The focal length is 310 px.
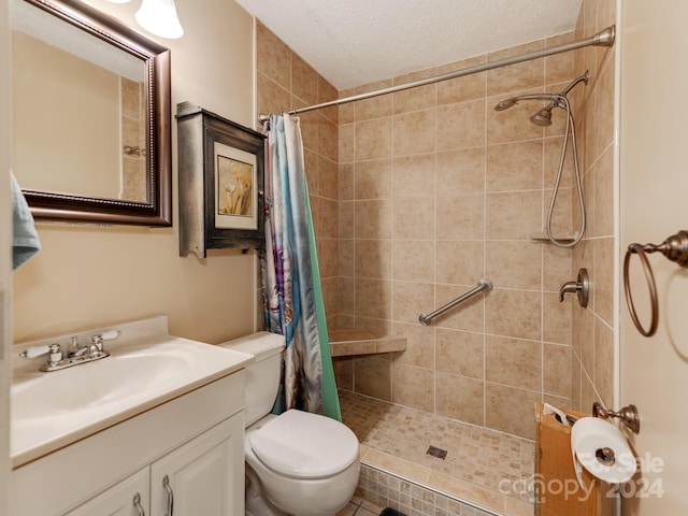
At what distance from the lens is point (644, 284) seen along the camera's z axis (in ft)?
2.32

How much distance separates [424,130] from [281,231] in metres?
1.25

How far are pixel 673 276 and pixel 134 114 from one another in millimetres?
1607

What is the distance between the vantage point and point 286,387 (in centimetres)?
151

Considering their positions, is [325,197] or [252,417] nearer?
[252,417]

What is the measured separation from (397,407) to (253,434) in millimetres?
1210

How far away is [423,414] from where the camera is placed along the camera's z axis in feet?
6.85

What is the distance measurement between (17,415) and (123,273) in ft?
1.60

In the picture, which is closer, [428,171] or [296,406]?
[296,406]

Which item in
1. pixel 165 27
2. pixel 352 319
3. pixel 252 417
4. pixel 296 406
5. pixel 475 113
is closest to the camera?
pixel 165 27

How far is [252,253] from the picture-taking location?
1.63m

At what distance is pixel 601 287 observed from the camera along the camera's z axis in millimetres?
1105

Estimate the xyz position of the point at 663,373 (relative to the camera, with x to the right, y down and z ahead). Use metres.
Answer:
(0.65, 0.24, 0.62)

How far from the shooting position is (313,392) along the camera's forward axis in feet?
5.19

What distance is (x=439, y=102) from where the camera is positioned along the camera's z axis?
6.63 ft

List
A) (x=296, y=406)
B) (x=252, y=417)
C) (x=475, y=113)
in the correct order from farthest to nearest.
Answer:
(x=475, y=113) → (x=296, y=406) → (x=252, y=417)

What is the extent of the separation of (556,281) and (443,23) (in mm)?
1546

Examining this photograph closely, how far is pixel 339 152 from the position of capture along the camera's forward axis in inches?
94.1

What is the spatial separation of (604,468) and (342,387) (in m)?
1.87

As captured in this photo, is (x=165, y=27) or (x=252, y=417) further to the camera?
(x=252, y=417)

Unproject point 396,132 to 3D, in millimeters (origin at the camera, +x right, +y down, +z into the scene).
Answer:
(370, -889, 2172)

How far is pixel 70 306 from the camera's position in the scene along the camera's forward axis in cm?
97

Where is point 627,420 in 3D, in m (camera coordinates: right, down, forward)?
(0.70, 0.40, 0.76)
